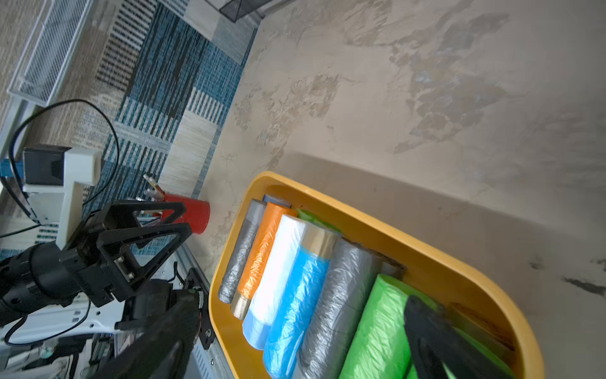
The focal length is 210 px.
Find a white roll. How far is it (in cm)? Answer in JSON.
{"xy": [259, 317], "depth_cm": 25.9}
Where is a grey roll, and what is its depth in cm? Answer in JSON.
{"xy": [251, 223], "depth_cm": 32.0}
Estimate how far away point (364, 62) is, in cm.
35.5
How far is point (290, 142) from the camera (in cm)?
43.5
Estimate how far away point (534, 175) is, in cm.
19.0
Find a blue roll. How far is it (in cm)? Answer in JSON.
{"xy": [310, 266], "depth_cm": 23.1}
